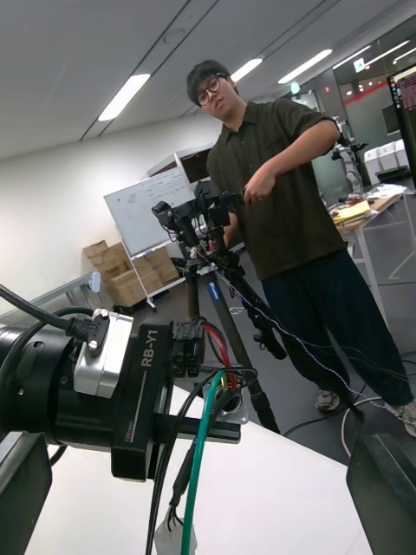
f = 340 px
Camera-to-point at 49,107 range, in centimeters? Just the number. 377
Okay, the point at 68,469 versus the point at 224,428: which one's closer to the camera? point at 224,428
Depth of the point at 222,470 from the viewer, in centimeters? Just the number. 64
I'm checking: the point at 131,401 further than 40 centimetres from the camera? No
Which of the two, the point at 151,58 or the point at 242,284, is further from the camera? point at 151,58
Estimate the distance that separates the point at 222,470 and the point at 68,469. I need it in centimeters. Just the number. 43
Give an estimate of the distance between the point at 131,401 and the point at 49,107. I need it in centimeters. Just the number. 439
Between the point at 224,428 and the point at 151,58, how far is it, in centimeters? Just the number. 419
